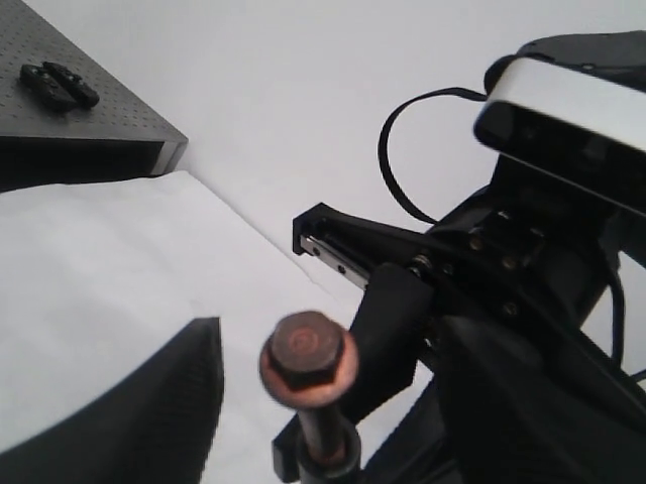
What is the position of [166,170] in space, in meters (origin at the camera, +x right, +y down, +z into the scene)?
(-0.286, -0.090, 0.907)

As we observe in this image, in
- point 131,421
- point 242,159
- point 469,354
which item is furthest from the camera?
point 242,159

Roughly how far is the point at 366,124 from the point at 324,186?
0.122 meters

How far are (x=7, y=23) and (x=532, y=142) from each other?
0.955 m

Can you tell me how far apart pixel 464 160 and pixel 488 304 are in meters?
0.602

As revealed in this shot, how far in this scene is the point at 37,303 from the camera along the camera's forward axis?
47.8 cm

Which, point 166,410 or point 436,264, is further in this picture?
point 436,264

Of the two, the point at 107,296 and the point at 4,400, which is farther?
the point at 107,296

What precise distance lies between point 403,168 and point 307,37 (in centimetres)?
25.8

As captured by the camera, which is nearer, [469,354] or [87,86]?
[469,354]

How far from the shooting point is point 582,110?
0.156m

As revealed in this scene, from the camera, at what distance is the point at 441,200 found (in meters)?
0.751

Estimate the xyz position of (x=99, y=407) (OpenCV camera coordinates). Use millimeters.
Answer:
(-35, 29, 79)

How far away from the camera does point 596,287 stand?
17.1 centimetres

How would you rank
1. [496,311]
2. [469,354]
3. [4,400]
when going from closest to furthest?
[469,354] < [496,311] < [4,400]

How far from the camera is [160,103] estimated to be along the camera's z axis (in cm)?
91.8

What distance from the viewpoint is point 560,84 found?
0.531 ft

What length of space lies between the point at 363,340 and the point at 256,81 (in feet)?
2.438

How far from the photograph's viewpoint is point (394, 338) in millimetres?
157

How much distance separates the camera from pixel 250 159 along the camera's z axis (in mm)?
865

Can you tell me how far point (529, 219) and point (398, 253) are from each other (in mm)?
51

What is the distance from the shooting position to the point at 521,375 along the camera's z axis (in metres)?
0.088

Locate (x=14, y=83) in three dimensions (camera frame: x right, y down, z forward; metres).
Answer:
(-0.423, -0.188, 0.688)
